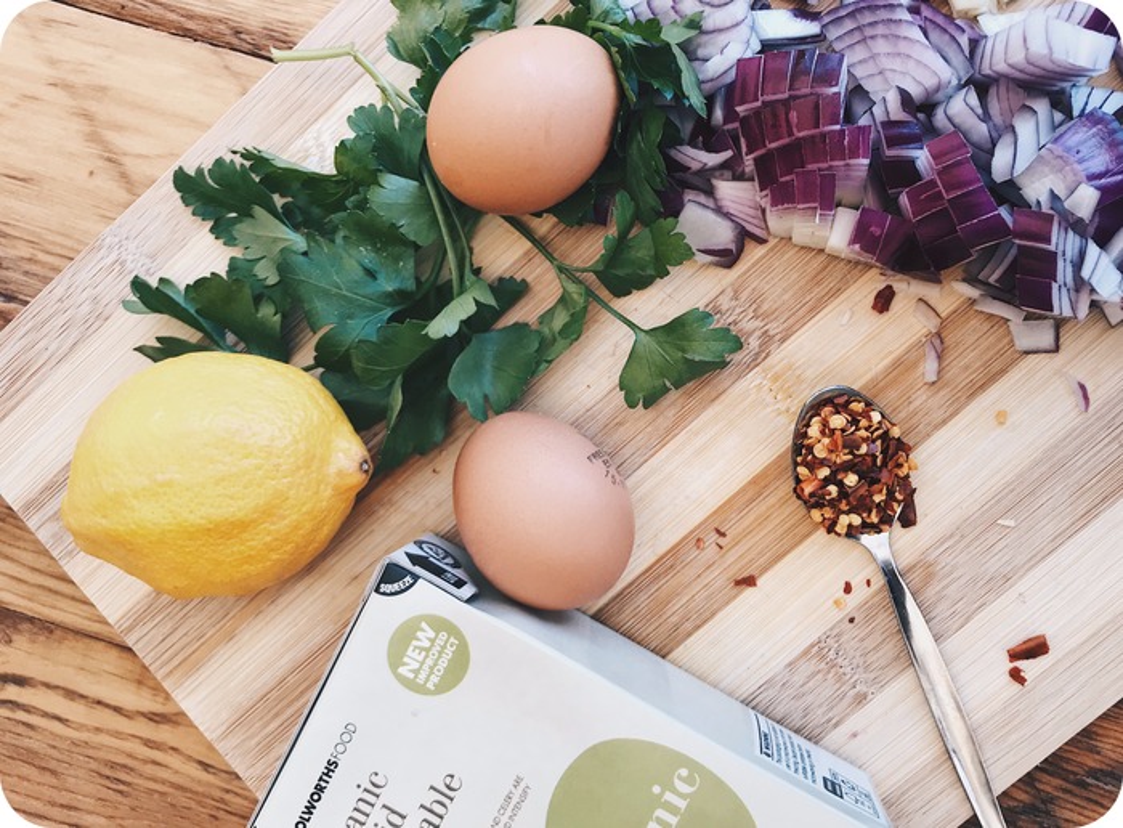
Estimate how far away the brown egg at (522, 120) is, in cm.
21.4
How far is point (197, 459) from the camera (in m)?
0.214
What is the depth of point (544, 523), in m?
0.220
